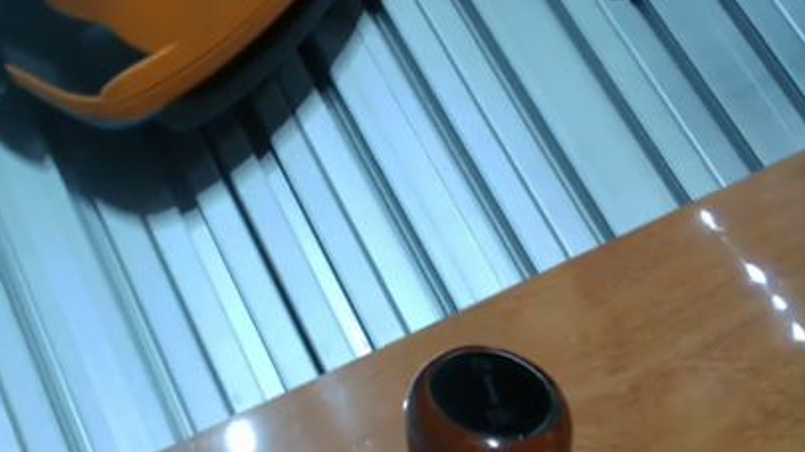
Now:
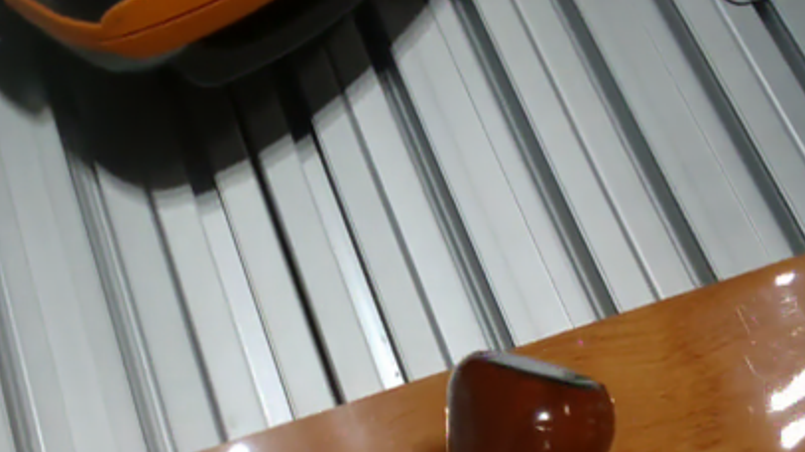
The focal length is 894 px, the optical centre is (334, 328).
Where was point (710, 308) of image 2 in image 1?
[611, 260]
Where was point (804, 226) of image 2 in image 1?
[682, 182]
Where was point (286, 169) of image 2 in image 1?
[254, 183]
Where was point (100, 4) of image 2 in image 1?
[98, 81]
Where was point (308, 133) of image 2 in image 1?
[268, 151]
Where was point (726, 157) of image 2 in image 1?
[616, 131]
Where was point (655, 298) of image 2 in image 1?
[566, 257]
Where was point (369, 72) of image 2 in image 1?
[314, 93]
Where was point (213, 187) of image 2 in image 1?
[195, 206]
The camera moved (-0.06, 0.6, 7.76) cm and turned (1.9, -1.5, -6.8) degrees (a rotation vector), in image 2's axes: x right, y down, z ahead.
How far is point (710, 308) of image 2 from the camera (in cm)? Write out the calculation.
Same point in image 1: (611, 260)
Lens distortion: small
With the camera's turn undone = (611, 260) rotated by (-1.9, 1.5, 6.8) degrees = (641, 324)
Parallax in x = 641 - 710 = -69 px
Pixels from centre = 641 - 334 = 307 px
Depth = (focal length * move right - pixels from centre * move ahead) / parallax = (894 * (-0.06) - 307 * 7.76) / (-69) = (-53.64 - 2382.32) / (-69) = -2435.96 / (-69) = 35.3 cm
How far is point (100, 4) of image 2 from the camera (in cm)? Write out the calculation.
Same point in image 1: (98, 81)
Lens distortion: small
With the camera's turn undone = (98, 81) rotated by (-1.9, 1.5, 6.8) degrees = (153, 90)
Parallax in y = 90 - 4 = 86 px
Pixels from centre = 90 - 328 = -238 px
Depth = (focal length * move down - pixels from centre * move ahead) / parallax = (894 * 0.6 - (-238) * 7.76) / 86 = (536.4 - (-1846.88)) / 86 = 2383.28 / 86 = 27.7 cm
